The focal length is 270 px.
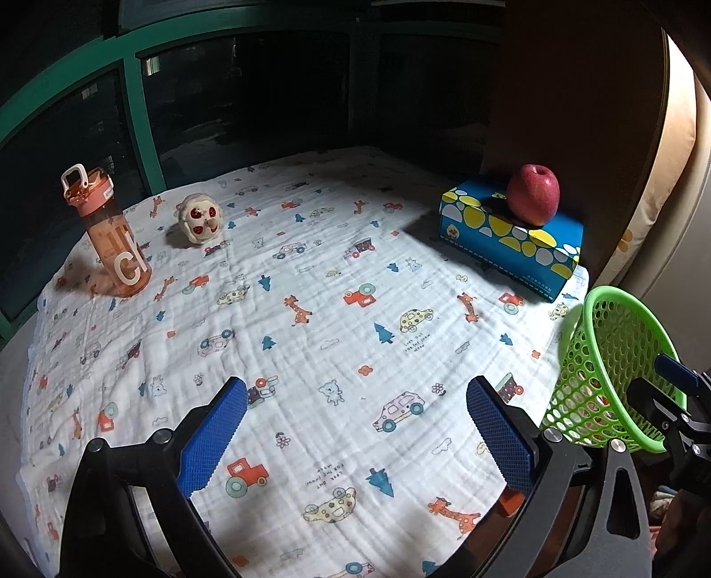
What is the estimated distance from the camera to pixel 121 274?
0.309 m

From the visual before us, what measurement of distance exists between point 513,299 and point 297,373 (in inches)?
11.73

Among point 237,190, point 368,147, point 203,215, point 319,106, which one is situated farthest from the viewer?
point 368,147

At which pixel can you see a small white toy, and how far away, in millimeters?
(200, 219), 388 millimeters

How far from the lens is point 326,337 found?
12.03 inches

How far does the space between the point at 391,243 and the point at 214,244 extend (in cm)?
30.4

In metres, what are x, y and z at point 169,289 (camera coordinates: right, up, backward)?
(-0.288, 0.020, -0.356)

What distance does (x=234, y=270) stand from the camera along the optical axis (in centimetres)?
38.1

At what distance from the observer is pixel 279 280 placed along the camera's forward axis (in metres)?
0.368

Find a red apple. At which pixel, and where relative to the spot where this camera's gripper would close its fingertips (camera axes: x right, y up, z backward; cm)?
(532, 200), offset (23.1, 16.8, -15.4)

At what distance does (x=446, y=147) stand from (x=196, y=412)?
0.758m

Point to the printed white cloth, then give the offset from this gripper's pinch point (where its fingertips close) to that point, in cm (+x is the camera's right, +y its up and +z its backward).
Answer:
[310,347], offset (-4.8, -1.5, -16.6)

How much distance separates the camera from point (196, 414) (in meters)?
0.077

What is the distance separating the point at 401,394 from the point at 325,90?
0.788 m

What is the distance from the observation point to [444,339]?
11.90 inches

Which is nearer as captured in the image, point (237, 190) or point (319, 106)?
point (237, 190)

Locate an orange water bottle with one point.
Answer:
[109, 235]

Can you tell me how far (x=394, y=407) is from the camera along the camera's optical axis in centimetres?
25.0

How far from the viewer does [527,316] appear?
1.038ft

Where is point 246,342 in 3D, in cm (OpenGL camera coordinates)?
(-12.5, -4.6, -29.7)

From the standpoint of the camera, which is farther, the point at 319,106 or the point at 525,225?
the point at 319,106
